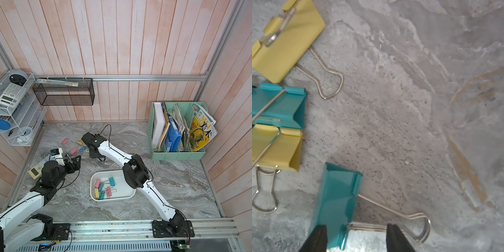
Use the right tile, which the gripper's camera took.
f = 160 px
Operator: Is the yellow clip seen at 256,146 higher or lower than the gripper's aim point in the wrist camera, and by what distance? Report lengths in cm. Number only. Positive means down.
Robot: -4.0
Operator: Shift the hand to face the teal binder clip seen at 338,199: how much over and up or down? Report lengths in cm. Number only. Count right and down as positive.
Robot: (-1.2, -1.5)
Operator: The yellow clip seen at 256,146: how far in front of the fingers, along the direction the hand points? Report lengths in cm. Number only.
Robot: 2.5
Operator: I need to line up with the yellow clip seen at 256,146. How far sideways? Report lengths in cm. Number only. Positive means right.
Robot: -6.4
Operator: Estimate the distance from the camera to the teal binder clip seen at 338,199. Report lengths in cm. Number only.
Robot: 9.8
